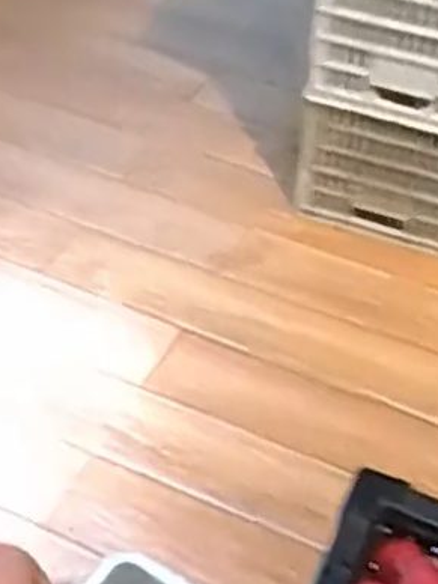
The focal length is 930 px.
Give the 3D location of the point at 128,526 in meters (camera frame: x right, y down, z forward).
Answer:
(-0.131, 0.342, 1.346)

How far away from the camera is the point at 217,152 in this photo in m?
1.856

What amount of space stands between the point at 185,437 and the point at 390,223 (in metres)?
0.555

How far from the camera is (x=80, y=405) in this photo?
1.485 meters

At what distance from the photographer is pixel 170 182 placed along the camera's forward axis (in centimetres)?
185.7

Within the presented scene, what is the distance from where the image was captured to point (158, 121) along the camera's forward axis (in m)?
1.937

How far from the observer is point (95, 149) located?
1.887 m

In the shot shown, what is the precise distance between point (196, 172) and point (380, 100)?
1.517 ft

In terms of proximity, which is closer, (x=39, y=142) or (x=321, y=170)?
(x=321, y=170)

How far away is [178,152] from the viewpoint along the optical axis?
1.863 meters

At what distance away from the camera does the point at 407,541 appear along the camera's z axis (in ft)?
1.766

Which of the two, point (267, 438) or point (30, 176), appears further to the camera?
point (30, 176)

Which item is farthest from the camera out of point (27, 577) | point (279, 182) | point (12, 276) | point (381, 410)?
point (279, 182)

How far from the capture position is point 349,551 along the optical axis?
1.752ft

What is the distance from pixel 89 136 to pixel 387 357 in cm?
78.3

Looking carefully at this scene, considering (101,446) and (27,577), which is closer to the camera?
(27,577)

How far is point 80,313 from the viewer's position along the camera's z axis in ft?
5.239

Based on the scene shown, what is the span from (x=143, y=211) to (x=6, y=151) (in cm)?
35.4

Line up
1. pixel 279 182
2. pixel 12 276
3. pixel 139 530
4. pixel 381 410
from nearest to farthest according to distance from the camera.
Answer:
1. pixel 139 530
2. pixel 381 410
3. pixel 12 276
4. pixel 279 182

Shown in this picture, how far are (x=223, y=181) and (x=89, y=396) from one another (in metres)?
0.546

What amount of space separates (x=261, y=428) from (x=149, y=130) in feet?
2.455

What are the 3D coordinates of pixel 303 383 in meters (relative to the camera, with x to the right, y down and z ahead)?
(0.138, 0.149, 1.512)

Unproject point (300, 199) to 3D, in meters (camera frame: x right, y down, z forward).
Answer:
(0.155, -0.174, 1.770)
